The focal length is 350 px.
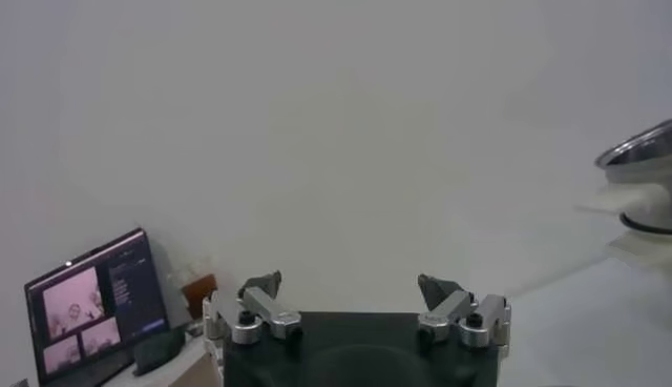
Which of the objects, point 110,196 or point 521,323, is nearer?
point 521,323

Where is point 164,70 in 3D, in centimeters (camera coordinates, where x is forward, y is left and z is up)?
(76.4, 38.6, 27.5)

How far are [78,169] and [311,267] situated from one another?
61.2cm

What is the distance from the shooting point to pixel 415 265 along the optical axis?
706 millimetres

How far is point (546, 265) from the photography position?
664mm

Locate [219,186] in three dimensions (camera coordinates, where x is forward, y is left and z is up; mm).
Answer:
(765, 261, 18)

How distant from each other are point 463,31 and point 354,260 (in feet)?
1.640

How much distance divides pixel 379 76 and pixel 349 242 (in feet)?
1.124

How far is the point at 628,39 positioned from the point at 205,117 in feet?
2.740

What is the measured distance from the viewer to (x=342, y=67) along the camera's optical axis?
69.9 cm

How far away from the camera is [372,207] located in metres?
0.712

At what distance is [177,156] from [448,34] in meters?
0.626

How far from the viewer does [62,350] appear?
0.801 meters

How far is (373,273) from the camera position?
0.722 m

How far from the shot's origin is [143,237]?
783mm

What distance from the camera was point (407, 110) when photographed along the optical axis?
0.685m

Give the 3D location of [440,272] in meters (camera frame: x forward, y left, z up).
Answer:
(0.699, -0.208, -0.157)

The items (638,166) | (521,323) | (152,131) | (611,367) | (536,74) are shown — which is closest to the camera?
(638,166)

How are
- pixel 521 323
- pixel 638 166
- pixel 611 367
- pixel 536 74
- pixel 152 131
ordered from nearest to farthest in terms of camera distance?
pixel 638 166
pixel 611 367
pixel 521 323
pixel 536 74
pixel 152 131

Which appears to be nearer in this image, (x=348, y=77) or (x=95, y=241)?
(x=348, y=77)

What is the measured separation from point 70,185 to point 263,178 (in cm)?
49.3

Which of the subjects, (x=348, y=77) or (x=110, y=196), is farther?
(x=110, y=196)

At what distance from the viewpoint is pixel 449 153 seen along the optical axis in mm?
678
